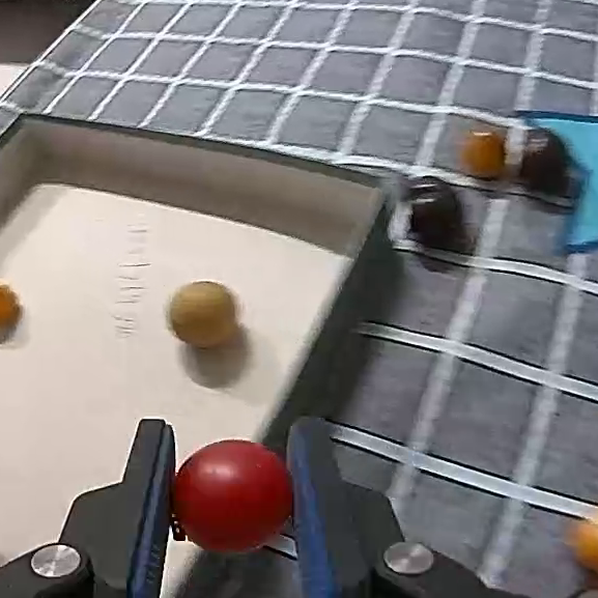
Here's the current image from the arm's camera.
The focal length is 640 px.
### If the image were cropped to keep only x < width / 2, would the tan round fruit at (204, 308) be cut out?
no

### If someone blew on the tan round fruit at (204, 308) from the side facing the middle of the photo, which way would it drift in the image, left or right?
left

